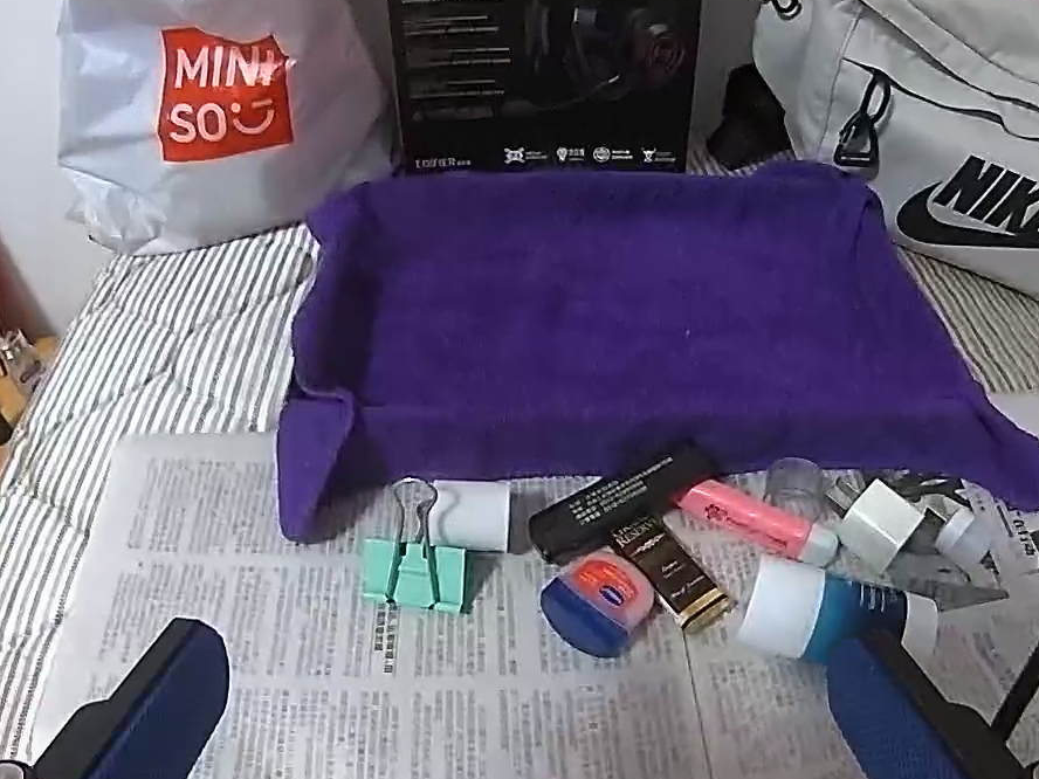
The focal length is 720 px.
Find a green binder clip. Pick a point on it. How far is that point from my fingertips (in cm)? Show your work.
Where the fingertips would meet: pixel (528, 606), depth ≈ 13.1 cm
Green binder clip: pixel (401, 571), depth ≈ 27.7 cm
Ahead = object depth − fingertip depth = 27.7 − 13.1 = 14.6 cm
Right of the fingertips ≈ -5.0 cm
Down from the fingertips ≈ 2.5 cm
Total distance = √(ahead² + right² + down²) = √(14.6² + (-5.0)² + 2.5²) = 15.6 cm
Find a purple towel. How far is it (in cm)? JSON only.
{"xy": [486, 323], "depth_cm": 38.9}
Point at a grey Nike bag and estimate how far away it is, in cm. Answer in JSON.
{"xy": [1025, 149], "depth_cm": 35.3}
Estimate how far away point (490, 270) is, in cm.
42.2
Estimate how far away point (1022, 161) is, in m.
0.35
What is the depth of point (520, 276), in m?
0.42
